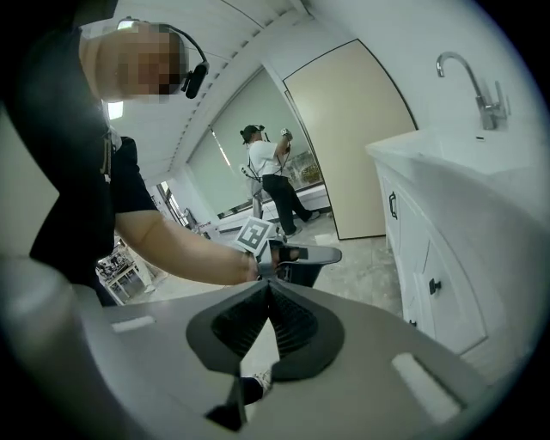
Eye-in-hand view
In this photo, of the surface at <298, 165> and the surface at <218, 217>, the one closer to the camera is the surface at <298, 165>.
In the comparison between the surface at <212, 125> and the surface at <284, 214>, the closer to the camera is the surface at <284, 214>.
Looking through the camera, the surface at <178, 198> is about 4.78 meters away.
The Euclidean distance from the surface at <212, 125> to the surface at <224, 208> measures 2.23 meters.
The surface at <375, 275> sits 0.70 meters from the camera.
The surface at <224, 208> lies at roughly 3.70 meters from the camera.
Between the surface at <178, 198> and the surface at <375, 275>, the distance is 6.29 meters.
